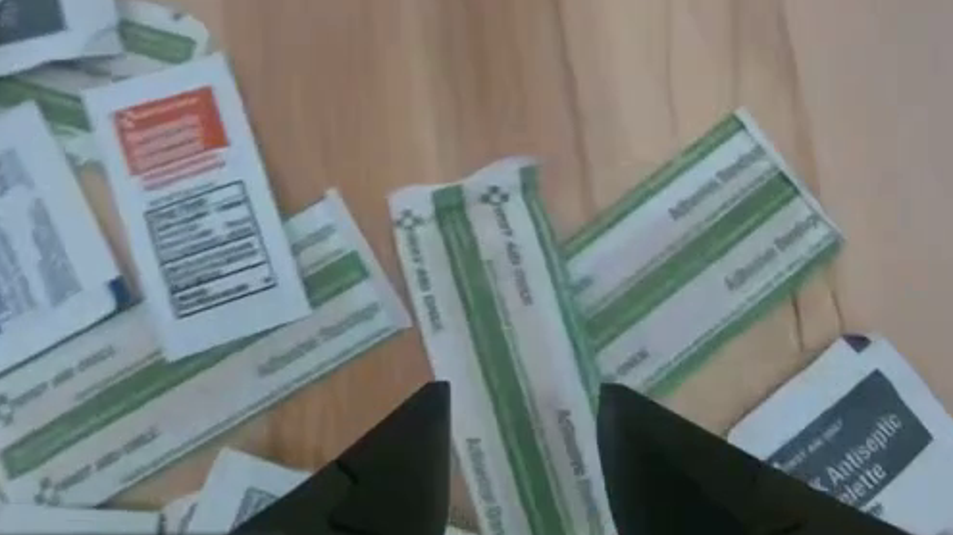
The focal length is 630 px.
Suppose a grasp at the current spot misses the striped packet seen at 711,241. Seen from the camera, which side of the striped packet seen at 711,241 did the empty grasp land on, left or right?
Left
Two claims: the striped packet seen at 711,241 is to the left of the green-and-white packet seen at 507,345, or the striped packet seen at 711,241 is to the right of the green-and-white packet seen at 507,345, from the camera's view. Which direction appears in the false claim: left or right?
Left
